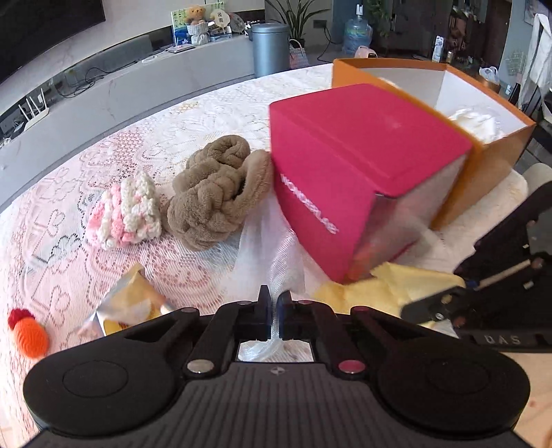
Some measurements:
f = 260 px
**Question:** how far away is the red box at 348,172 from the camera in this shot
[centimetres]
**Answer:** 13.1cm.

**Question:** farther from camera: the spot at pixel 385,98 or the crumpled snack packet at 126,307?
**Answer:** The spot at pixel 385,98.

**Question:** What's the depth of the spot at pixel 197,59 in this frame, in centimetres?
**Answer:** 130.2cm.

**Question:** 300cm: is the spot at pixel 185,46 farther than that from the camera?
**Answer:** No.

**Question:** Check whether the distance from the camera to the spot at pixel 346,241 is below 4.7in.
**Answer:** No.

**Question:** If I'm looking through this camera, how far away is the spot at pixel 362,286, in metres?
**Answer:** 0.196m.

